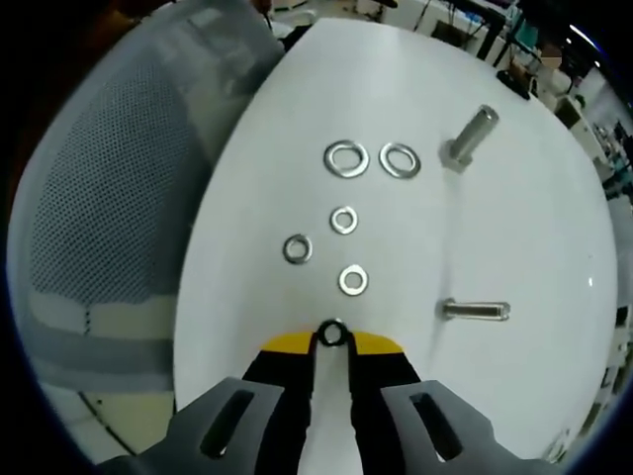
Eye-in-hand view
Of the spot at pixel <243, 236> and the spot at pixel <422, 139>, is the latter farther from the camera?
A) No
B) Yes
B) Yes
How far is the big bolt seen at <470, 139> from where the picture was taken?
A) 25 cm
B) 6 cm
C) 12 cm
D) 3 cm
C) 12 cm
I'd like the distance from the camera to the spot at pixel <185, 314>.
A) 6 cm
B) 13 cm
B) 13 cm
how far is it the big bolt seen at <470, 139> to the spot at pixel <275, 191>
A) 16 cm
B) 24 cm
A) 16 cm
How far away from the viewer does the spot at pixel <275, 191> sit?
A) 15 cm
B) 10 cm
A) 15 cm
